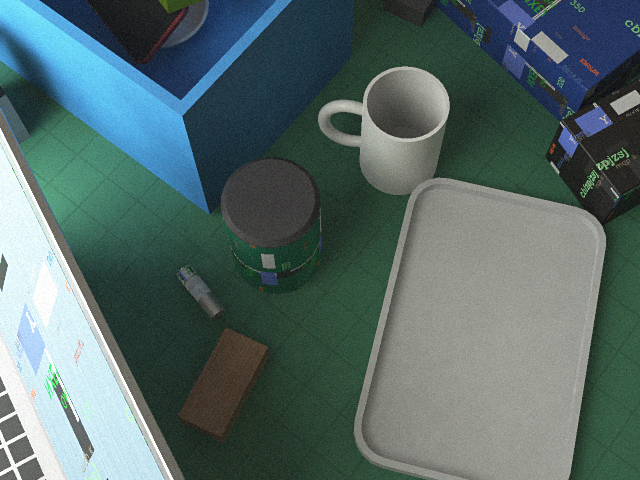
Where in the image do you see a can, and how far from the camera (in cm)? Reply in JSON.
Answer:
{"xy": [273, 224], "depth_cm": 71.1}

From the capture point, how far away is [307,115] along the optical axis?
871mm

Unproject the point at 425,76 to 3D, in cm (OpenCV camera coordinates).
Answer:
(8.4, -13.0, 77.6)

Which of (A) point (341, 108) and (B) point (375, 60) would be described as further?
(B) point (375, 60)

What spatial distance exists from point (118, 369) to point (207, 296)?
207 millimetres

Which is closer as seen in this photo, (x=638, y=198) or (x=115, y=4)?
(x=638, y=198)

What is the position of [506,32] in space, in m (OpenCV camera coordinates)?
(0.161, -0.179, 0.844)

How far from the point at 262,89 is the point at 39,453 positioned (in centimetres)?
33.0

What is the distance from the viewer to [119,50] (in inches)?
35.24

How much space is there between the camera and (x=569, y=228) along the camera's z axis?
2.702ft

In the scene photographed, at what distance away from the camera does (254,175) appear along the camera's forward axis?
72.6 centimetres

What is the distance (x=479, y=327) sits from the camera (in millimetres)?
791

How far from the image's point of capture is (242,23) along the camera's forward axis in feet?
2.969

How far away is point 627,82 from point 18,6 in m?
0.526

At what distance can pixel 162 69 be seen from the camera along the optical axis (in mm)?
887

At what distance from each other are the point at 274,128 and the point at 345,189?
8.1 centimetres

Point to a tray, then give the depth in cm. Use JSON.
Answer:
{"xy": [482, 337], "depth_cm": 78.8}

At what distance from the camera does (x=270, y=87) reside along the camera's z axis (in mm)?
778

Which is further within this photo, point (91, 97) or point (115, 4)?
point (115, 4)
